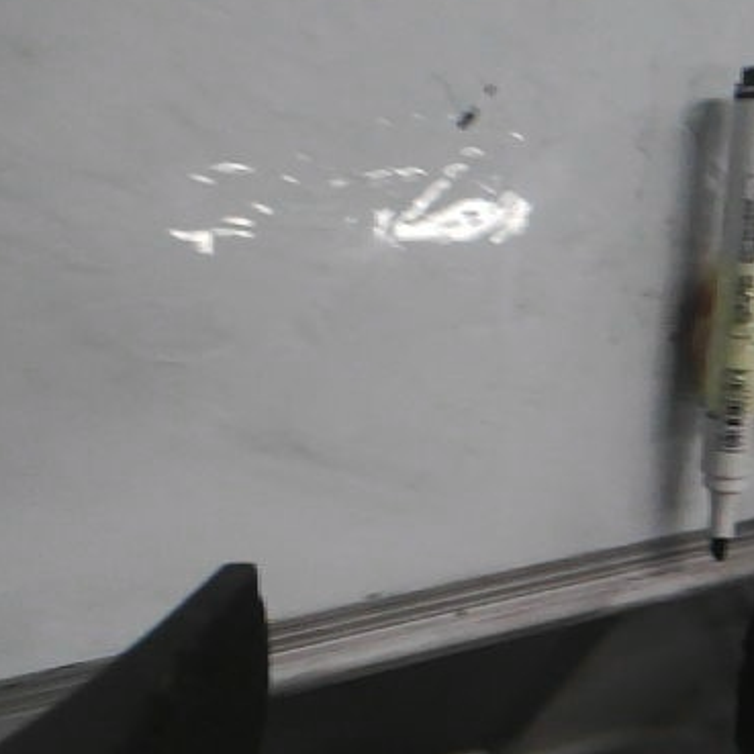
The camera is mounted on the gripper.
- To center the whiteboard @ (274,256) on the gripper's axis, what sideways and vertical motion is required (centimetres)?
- left 5.5 cm, up 0.9 cm
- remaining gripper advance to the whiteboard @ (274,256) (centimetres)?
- 13.9 cm
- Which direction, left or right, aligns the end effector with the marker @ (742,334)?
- right
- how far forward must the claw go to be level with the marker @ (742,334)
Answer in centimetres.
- 16.0 cm
